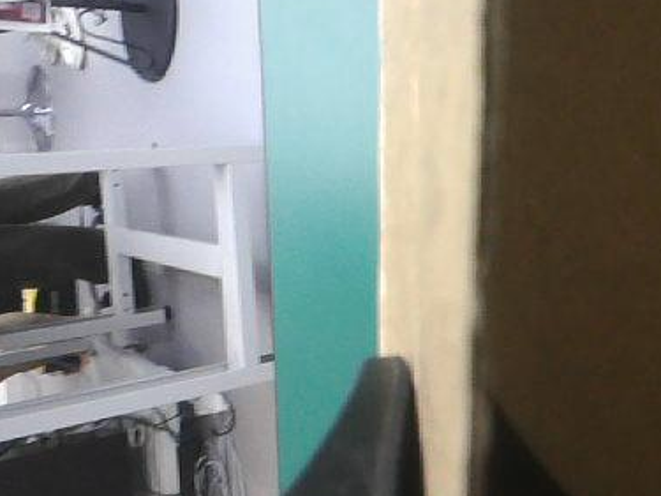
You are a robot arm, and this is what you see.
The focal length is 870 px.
From this vantage point, how far off is point 291,89? Give it in millimetres.
536

Between point 420,458 and point 312,20, what's the distance? Give it in millimetres.
428

Pick the farther one: point 312,20 or point 48,472.
point 48,472

